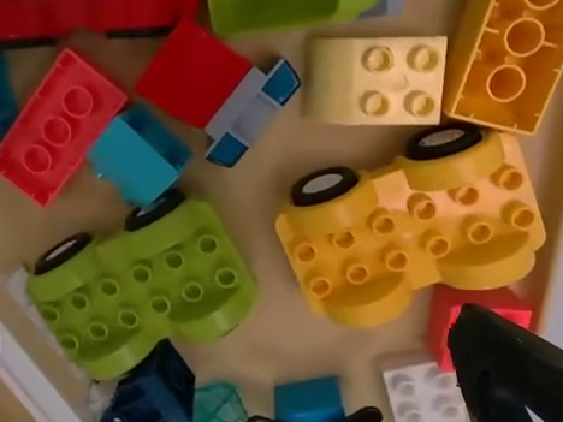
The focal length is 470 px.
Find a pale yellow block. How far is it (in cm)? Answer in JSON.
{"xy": [375, 82], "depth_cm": 17.1}
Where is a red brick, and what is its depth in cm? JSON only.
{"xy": [59, 126], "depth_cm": 19.7}
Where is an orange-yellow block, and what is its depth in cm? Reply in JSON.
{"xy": [521, 35], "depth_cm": 16.2}
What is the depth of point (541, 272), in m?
0.195
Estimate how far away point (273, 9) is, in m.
0.167
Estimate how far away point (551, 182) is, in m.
0.190
